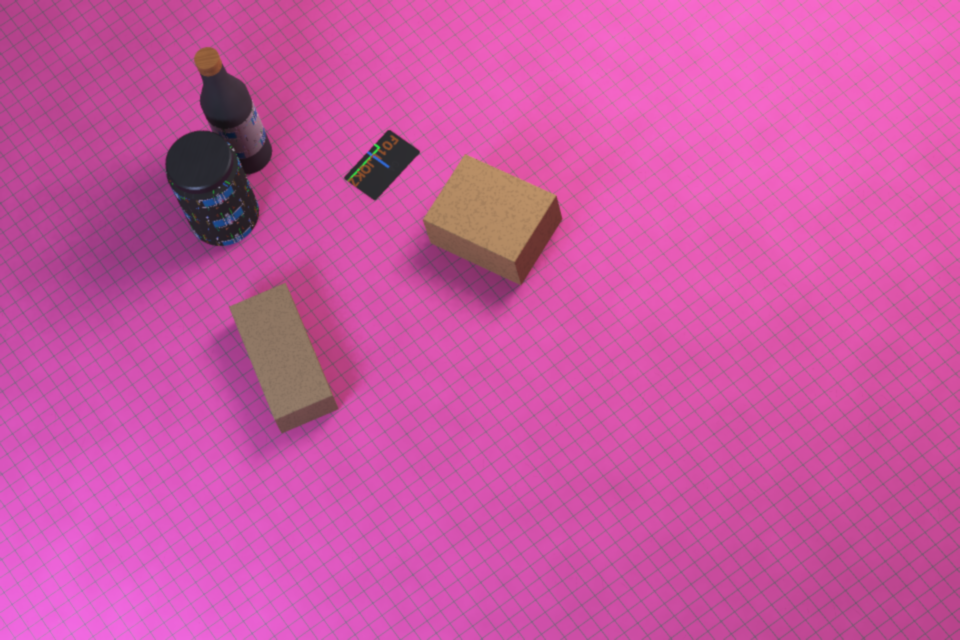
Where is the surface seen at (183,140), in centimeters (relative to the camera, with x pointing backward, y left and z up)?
(-348.2, 35.4, 21.4)

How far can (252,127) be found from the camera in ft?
11.622

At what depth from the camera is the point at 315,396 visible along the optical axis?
11.242 ft

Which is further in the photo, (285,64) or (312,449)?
(285,64)

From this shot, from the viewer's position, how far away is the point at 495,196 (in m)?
3.484

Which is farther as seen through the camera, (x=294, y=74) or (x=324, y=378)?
(x=294, y=74)

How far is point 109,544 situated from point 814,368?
85.0 cm

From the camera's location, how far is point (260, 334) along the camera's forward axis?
3473mm

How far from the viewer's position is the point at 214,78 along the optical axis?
135.57 inches

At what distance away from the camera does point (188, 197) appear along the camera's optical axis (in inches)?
136.57

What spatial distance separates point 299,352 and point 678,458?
1.531 ft

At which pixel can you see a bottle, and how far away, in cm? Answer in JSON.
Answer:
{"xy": [232, 112], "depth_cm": 349.3}

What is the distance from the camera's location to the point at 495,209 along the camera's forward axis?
347.7cm

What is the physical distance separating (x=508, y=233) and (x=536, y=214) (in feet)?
0.134

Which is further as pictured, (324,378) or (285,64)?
(285,64)

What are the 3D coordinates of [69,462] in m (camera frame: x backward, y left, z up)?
(-3.482, 0.489, -0.170)

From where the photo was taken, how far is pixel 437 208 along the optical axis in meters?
3.489

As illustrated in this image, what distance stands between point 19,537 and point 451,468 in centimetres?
51.9
